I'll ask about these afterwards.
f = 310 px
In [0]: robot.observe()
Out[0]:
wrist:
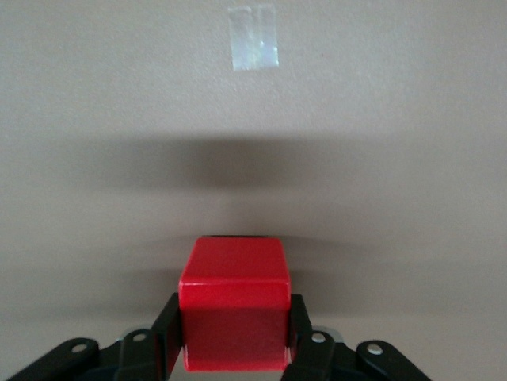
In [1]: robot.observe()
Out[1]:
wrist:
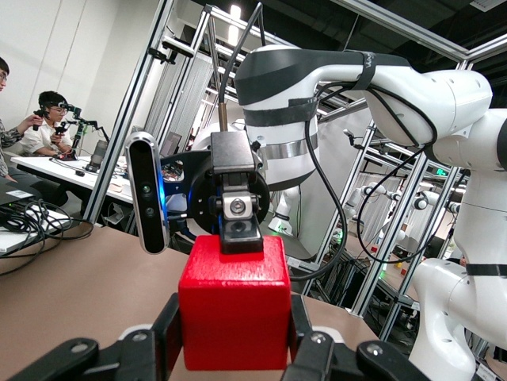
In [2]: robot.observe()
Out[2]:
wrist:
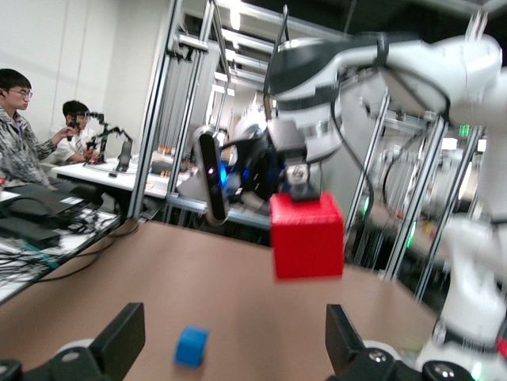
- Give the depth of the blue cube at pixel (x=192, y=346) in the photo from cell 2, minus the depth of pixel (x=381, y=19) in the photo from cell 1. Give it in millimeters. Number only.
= -637
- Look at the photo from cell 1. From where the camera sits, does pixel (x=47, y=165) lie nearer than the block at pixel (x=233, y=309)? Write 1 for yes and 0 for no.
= 0
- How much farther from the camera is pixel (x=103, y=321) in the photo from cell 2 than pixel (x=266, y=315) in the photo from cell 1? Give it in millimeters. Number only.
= 526
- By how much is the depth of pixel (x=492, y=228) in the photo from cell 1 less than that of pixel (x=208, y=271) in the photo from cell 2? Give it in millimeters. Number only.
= 485
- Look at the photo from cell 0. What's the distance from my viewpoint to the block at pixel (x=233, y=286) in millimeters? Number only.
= 135
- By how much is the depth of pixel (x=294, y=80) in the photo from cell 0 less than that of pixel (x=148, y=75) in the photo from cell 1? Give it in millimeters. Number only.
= 990
